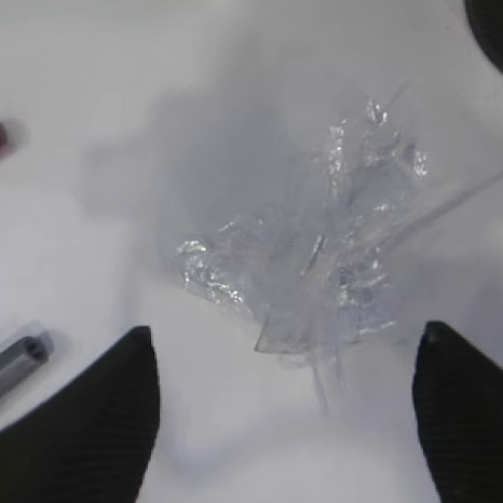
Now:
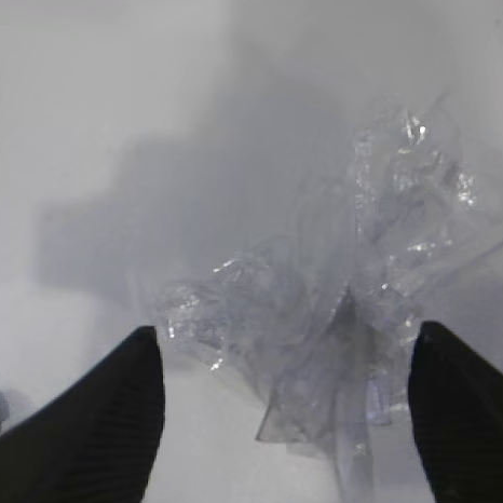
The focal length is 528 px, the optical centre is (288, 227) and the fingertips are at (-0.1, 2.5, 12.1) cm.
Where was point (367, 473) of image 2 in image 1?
[339, 377]
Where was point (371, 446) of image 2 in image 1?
[343, 358]
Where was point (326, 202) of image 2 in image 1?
[307, 170]
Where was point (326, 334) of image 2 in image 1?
[307, 274]
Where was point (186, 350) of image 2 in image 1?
[198, 291]
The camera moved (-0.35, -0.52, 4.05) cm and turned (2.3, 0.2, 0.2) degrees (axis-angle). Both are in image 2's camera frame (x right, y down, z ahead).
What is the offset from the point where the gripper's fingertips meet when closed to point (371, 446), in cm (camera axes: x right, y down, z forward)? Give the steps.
In image 1: (343, 358)
Lens distortion: small
With the camera's turn undone = (343, 358) rotated by (-2.3, -0.2, -0.2) degrees = (342, 380)
Disparity in y = 380 − 446 = -66 px
Pixels from centre = 380 − 227 = 153 px
Depth = (focal length × move down − pixels from centre × move ahead) / disparity = (528 × (-0.52) − 153 × 4.05) / (-66) = (-274.56 − 619.65) / (-66) = -894.21 / (-66) = 13.5 cm
Right of the camera = (x − centre x) × depth / focal length = (371 − 288) × 13.5 / 528 = 2.1 cm
Down from the camera = (y − centre y) × depth / focal length = (446 − 227) × 13.5 / 528 = 5.6 cm
Offset = (right, down, depth) − fingertips = (2.1, 5.6, 13.5) − (-0.1, 2.5, 12.1) = (2.2, 3.1, 1.4) cm
Would the fingertips close on that exact spot? no
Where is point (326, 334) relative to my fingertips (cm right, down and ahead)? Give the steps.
In image 1: (307, 274)
Lens distortion: small
With the camera's turn undone = (307, 274) rotated by (-2.3, -0.2, -0.2) degrees = (305, 295)
Disparity in y = 295 − 334 = -39 px
Pixels from centre = 295 − 227 = 68 px
Depth = (focal length × move down − pixels from centre × move ahead) / disparity = (528 × (-0.52) − 68 × 4.05) / (-39) = (-274.56 − 275.4) / (-39) = -549.96 / (-39) = 14.1 cm
Right of the camera = (x − centre x) × depth / focal length = (326 − 288) × 14.1 / 528 = 1.0 cm
Down from the camera = (y − centre y) × depth / focal length = (334 − 227) × 14.1 / 528 = 2.9 cm
Offset = (right, down, depth) − fingertips = (1.0, 2.9, 14.1) − (-0.1, 2.5, 12.1) = (1.1, 0.4, 2.0) cm
Would the fingertips close on that exact spot? no
